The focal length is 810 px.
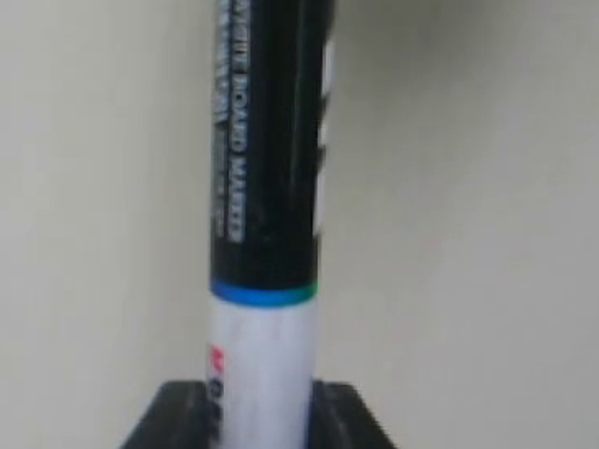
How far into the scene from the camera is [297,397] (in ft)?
0.331

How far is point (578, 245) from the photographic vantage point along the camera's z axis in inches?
6.92

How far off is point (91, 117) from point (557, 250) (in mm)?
101

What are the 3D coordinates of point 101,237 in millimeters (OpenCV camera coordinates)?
(-43, 3, 173)

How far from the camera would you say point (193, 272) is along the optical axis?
0.582 feet

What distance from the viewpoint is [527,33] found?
0.514 feet

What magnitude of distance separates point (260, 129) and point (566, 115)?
9.4cm

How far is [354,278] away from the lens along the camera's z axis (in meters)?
0.178

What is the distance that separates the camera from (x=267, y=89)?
8.9 centimetres

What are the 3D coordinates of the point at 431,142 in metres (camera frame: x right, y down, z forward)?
(0.027, -0.017, 0.165)

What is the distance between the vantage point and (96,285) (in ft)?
0.585

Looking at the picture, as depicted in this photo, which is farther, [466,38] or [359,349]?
[359,349]

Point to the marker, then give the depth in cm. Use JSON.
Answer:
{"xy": [270, 166], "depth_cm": 9.1}

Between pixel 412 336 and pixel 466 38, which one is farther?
pixel 412 336

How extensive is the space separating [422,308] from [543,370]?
0.108 ft

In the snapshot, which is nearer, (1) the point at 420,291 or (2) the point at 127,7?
(2) the point at 127,7

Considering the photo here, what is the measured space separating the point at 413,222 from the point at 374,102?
0.092ft

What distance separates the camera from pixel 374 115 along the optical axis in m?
0.163
